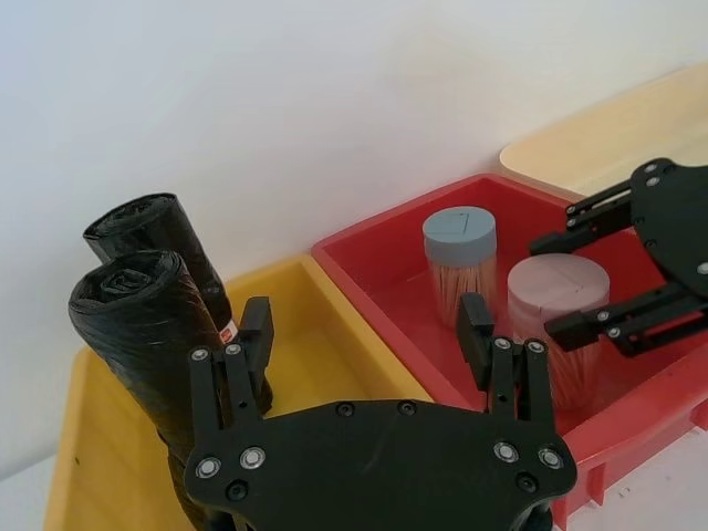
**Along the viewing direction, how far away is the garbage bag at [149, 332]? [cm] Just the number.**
16.2

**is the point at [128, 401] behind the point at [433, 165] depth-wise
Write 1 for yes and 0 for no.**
0

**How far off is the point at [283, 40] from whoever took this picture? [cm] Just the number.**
29.6

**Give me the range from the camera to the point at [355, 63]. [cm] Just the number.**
32.4

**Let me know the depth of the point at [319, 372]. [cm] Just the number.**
34.6

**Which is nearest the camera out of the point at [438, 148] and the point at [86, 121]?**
point at [86, 121]

